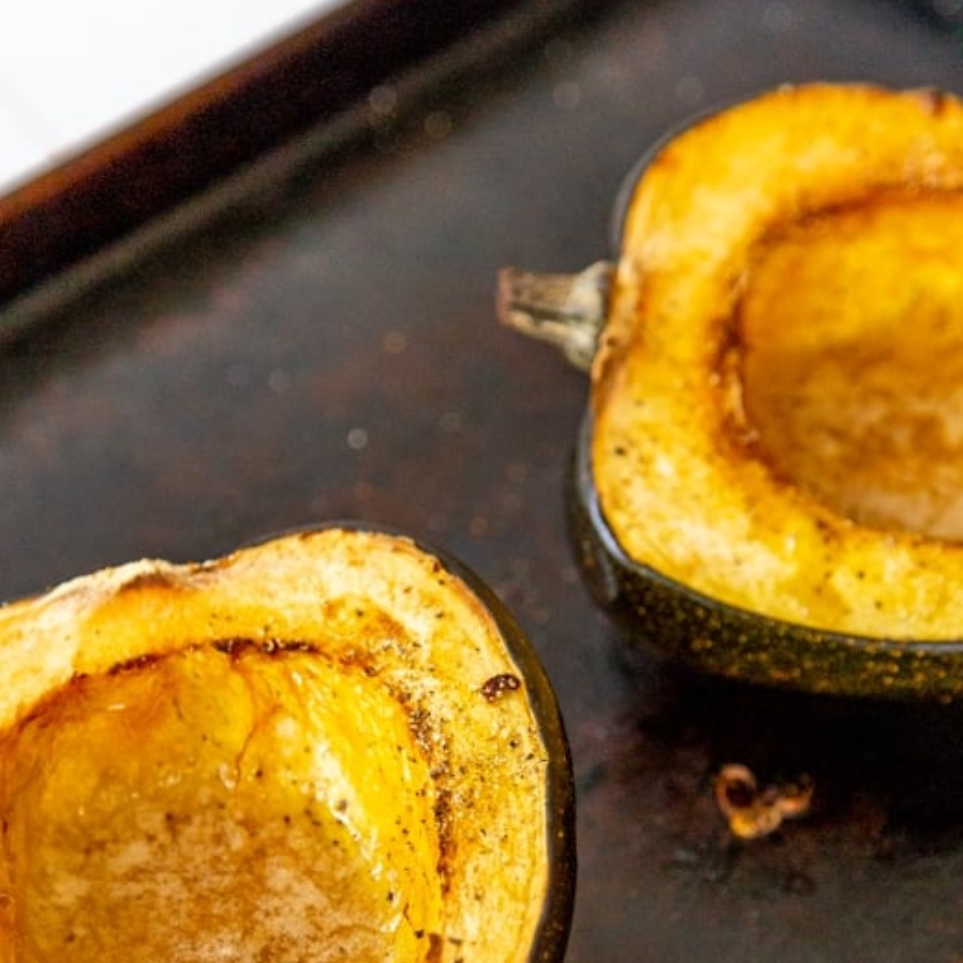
Prompt: Before I do anything, I need to know how wide the squash stem is. Answer in a sentence.
Response: The width across the squash stem works out to 1.3 centimeters.

Prompt: Okay, and how long is the squash stem? Answer in a sentence.
Response: Tip to tip, the squash stem measures about 2.1 centimeters.

